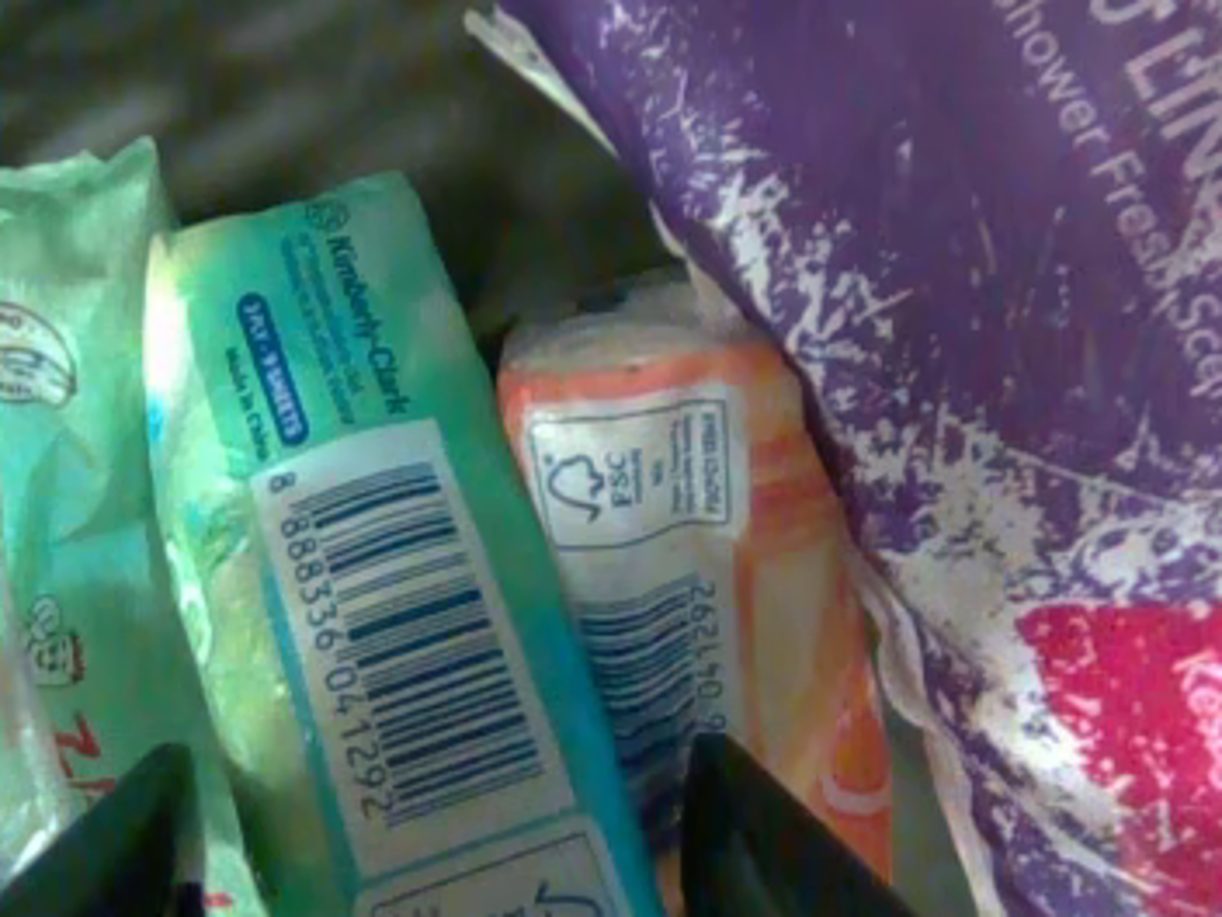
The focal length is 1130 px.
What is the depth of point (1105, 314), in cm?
7.7
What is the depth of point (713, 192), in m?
0.091
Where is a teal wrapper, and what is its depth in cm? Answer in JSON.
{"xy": [442, 835], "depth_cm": 8.6}
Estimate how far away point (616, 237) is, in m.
0.143
